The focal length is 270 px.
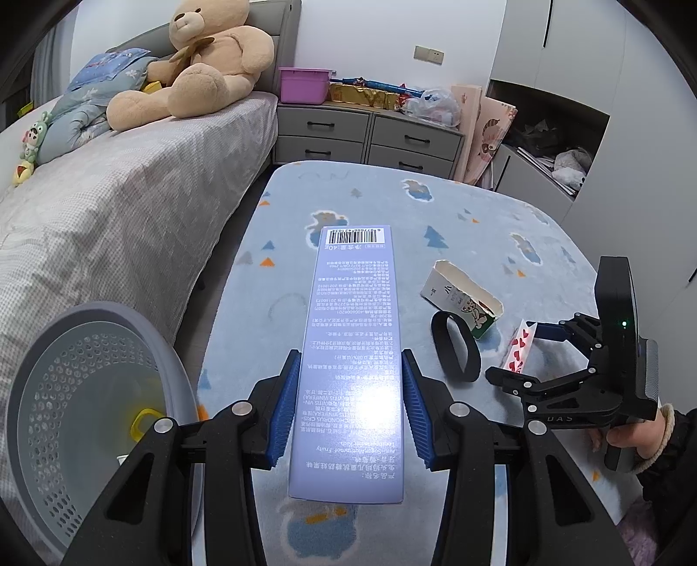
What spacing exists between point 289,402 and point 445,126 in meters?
1.42

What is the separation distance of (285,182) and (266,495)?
0.43 metres

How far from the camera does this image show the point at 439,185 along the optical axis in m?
0.50

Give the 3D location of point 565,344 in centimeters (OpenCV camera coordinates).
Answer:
(27.4, 6.0, 25.7)

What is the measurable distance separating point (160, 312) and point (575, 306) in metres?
0.78

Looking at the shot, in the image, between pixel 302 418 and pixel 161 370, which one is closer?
pixel 302 418

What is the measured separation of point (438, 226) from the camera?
37.7 cm

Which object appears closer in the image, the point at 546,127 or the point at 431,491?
the point at 431,491

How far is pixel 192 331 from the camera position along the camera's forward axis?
2.181 feet

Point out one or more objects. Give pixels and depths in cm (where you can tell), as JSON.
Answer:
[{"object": "long lilac toothpaste box", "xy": [353, 348], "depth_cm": 11.4}, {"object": "blue blanket-covered table", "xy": [379, 205], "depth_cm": 39.3}, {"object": "grey perforated bin", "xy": [83, 401]}, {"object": "teddy bear", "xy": [196, 65]}, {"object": "pink tub", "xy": [305, 85], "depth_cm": 92.3}]

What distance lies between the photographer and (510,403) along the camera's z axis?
0.658 feet

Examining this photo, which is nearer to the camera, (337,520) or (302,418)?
(302,418)

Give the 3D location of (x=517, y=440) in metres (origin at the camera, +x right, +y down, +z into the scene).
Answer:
(0.054, 0.047, 0.065)

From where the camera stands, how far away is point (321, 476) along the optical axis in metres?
0.08

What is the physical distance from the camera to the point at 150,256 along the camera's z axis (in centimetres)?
42.1

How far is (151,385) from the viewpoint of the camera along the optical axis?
10.08 inches

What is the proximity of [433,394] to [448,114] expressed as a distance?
1408 millimetres

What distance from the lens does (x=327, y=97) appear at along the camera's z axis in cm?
111.8
